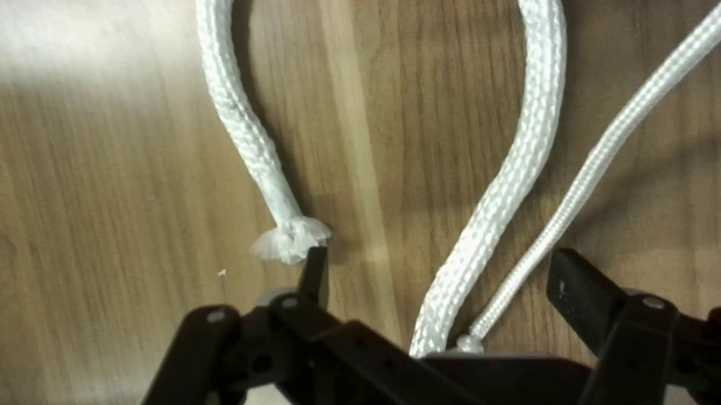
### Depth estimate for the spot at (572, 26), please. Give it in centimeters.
About 15.8 cm

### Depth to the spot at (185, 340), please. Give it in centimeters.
About 9.8 cm

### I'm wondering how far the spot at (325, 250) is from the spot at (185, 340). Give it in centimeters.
About 6.2 cm

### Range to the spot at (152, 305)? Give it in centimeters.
About 19.3 cm

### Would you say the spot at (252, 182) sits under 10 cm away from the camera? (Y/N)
N

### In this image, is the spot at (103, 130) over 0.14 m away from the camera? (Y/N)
Y

